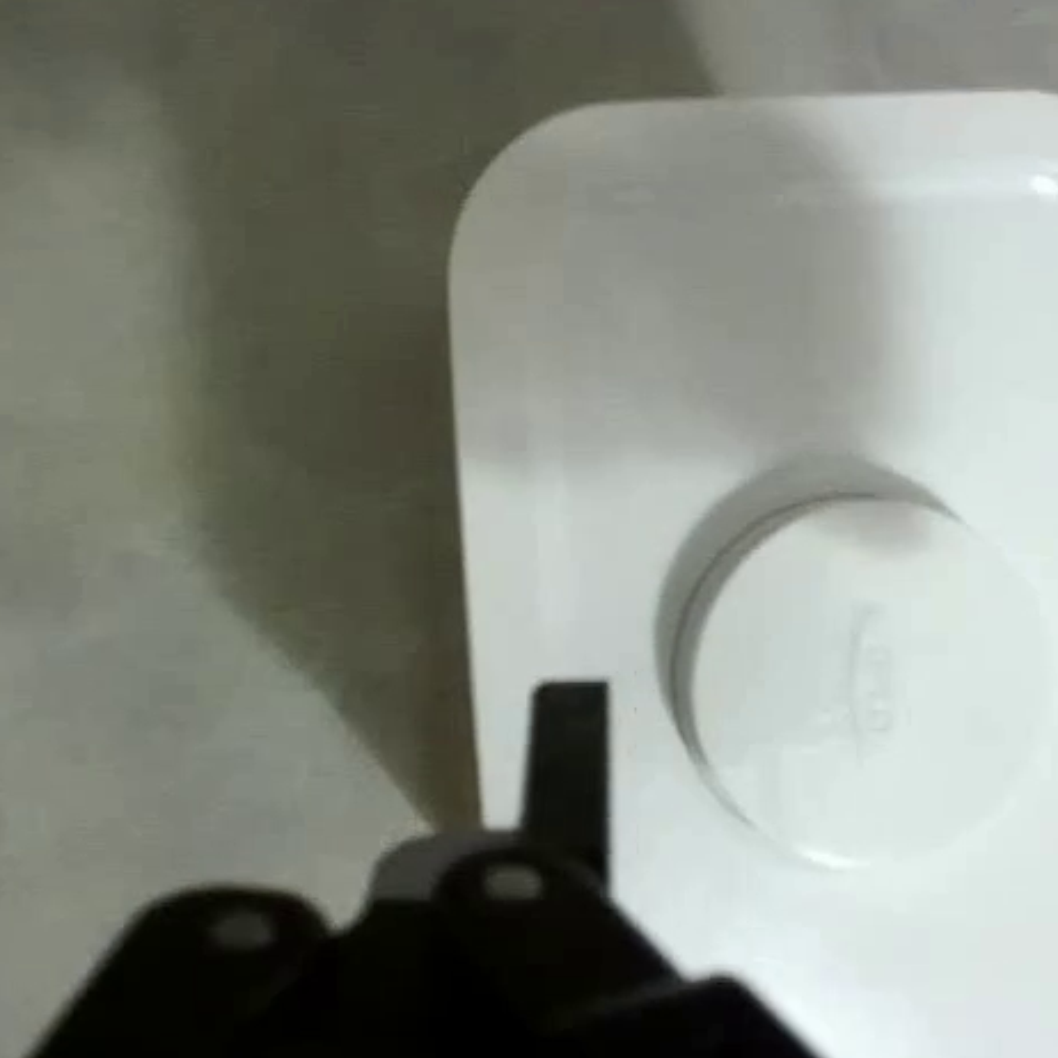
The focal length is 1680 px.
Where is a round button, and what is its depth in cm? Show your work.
Pixel: (866, 656)
Edges: (674, 682), (1049, 682)
Size in the image = 1049 − 674 = 375 px
Physical size ≈ 5.3 cm
Distance = focal length × physical size ÷ size in the image = 1680 × 5.3 ÷ 375 = 23.7 cm
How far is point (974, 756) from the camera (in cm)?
23.5
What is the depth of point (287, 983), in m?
0.109
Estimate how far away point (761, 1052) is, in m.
0.094
